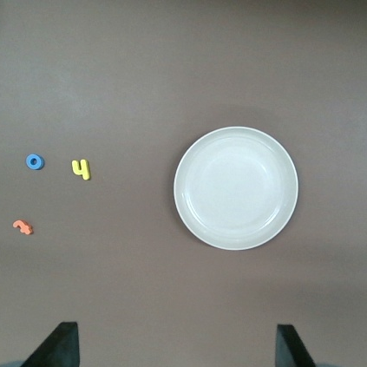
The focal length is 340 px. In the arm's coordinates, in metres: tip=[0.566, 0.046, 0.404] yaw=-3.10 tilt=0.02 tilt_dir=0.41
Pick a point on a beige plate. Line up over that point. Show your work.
Beige plate: pixel (236, 188)
Where the gripper would land: (198, 215)
Gap right in the image ≈ 0.063 m
Gap up in the image ≈ 0.044 m
Image right, in the arm's axes = (cos(yaw), sin(yaw)) = (cos(-3.10), sin(-3.10)) = (-0.999, -0.042)
Image up, in the arm's axes = (-sin(yaw), cos(yaw)) = (0.042, -0.999)
Move = gap right * image right + gap up * image up = 0.063 * (-0.999, -0.042) + 0.044 * (0.042, -0.999) = (-0.061, -0.047) m
Goal = tip + move = (0.566, 0.046) + (-0.061, -0.047) = (0.505, -0.001) m
Distance to move = sqrt((-0.061)^2 + (-0.047)^2) = 0.077 m
Lined up before moving (within 0.02 m)? 0.077 >= 0.02, so no
